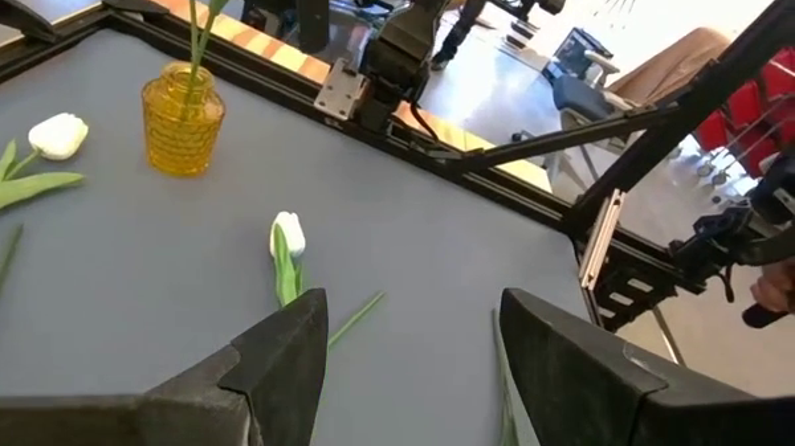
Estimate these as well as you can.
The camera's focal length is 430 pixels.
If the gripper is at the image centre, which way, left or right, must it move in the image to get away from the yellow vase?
right

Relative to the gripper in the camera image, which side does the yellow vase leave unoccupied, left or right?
right

